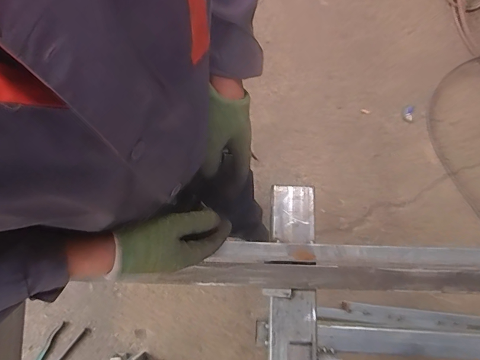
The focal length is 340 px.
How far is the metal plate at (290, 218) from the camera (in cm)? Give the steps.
Endpoints: (292, 185), (292, 242)
Real size ≈ 10.4 cm
Apparent size = 242 - 185 = 57 px
Depth = focal length × real size / apparent size = 340 × 10.4 / 57 = 62.0 cm
